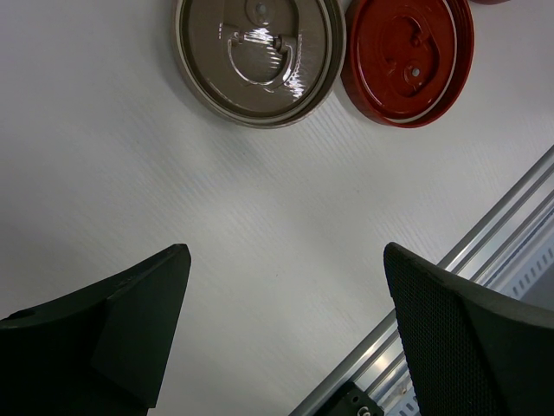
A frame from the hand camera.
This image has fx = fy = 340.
Prompt: If the grey lid at (260,60) is handed over to where the red lid at (410,47) sits, which way does it travel in the image, right or left?
Response: right

Prompt: If something struck the red lid at (410,47) on its left as seen in the photo, would the red lid at (410,47) move toward the edge or the middle of the frame?
Response: the edge

